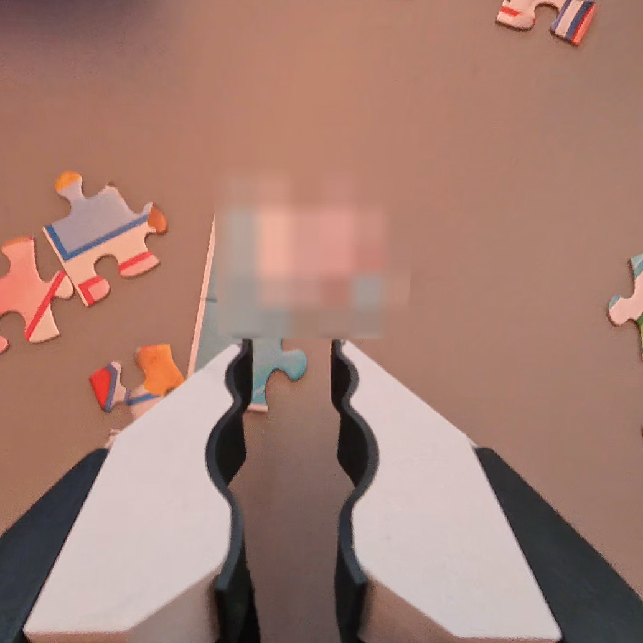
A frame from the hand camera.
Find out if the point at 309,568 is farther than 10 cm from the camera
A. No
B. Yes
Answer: B
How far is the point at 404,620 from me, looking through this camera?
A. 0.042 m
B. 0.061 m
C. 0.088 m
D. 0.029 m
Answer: B
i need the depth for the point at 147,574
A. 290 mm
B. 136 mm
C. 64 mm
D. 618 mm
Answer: C
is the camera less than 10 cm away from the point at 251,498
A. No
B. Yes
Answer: A
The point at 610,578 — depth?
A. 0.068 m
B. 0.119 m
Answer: A
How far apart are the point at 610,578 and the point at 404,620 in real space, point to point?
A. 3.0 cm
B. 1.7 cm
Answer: A
